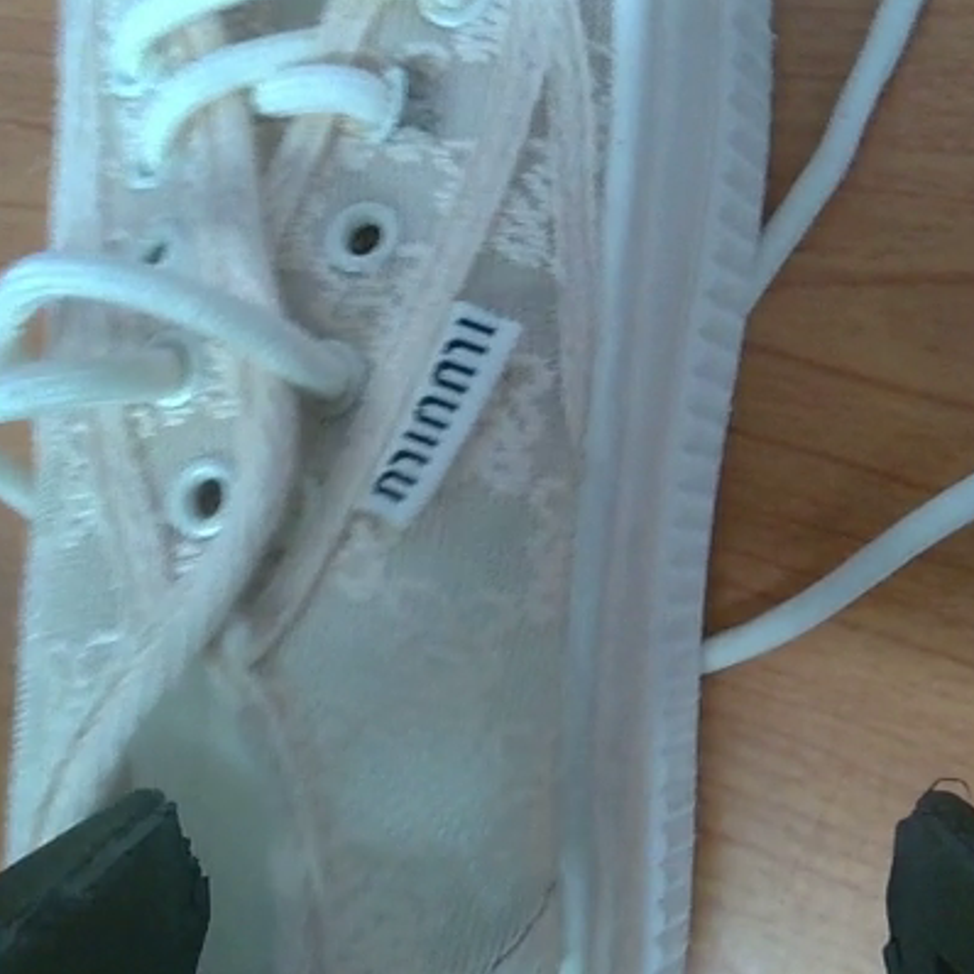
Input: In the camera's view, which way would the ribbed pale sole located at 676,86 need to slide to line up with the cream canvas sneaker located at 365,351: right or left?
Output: left
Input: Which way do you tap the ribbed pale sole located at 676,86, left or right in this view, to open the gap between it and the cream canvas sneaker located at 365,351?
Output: right
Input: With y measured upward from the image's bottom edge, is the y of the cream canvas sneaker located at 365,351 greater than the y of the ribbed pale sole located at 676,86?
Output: no
